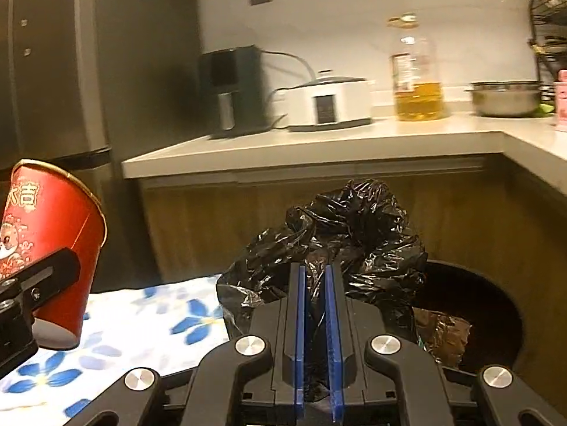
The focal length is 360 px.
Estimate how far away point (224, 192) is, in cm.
89.2
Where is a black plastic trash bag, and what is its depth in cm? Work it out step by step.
Position in the image: (356, 226)
Edge pixels: (218, 295), (425, 251)
Size in pixels = √((425 - 218)² + (295 - 251)²) = 212 px
True size ≈ 9.1 cm
Depth = focal length · true size / size in pixels = 360 · 9.1 / 212 = 15.5 cm
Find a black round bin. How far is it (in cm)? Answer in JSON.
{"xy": [457, 292], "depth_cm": 34.2}
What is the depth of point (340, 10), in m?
1.23
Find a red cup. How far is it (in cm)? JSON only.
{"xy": [52, 213], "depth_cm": 14.7}
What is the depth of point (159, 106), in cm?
109.0
